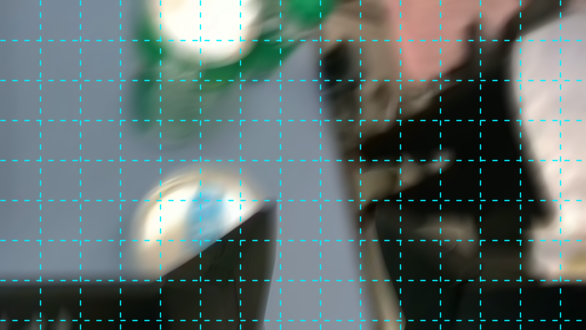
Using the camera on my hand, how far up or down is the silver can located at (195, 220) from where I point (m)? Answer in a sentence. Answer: According to the wrist camera, the silver can located at (195, 220) sits relative to the claw's center line at 0.009m down.
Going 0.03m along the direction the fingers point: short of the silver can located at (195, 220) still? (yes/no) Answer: no
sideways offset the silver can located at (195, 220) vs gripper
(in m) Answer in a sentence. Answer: Seen from the wrist camera, the silver can located at (195, 220) is offset from the fingertips by 0.053m to the left.
